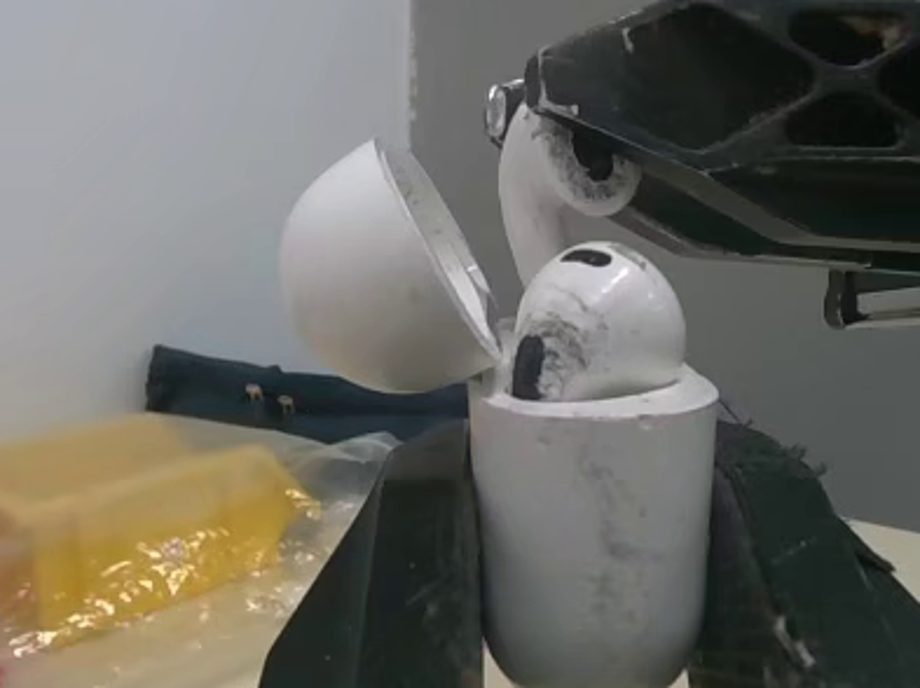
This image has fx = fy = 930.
(1) What is the depth value of the earbud seen at (600, 326) (m)?
Solution: 0.070 m
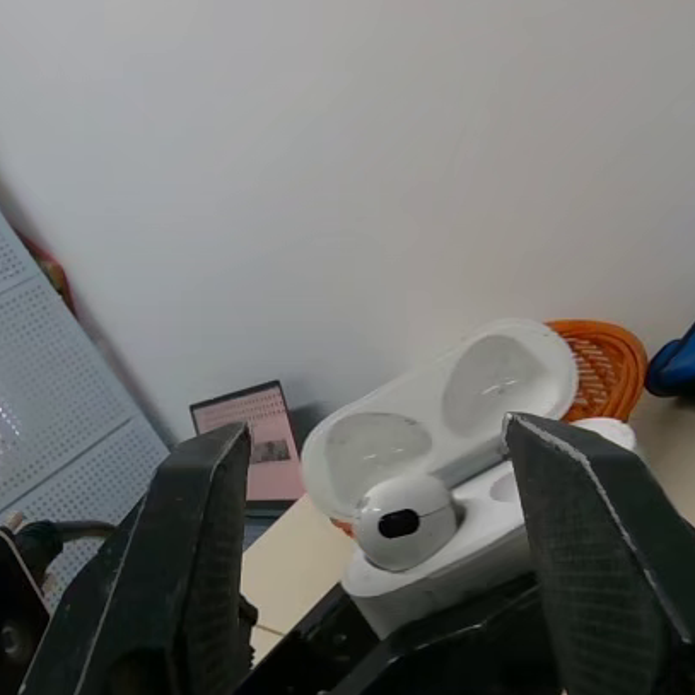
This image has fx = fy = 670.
(2) What is the depth value of the earbud seen at (408, 518) (m)?
Solution: 0.104 m
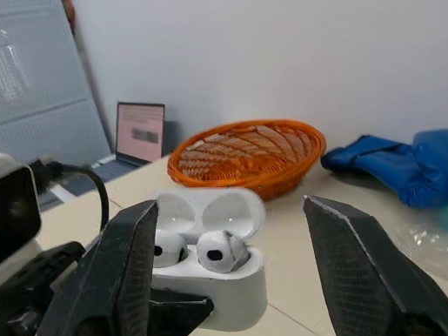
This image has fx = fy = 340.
(3) What is the depth value of the earbud seen at (223, 252) (m)?
Solution: 0.125 m
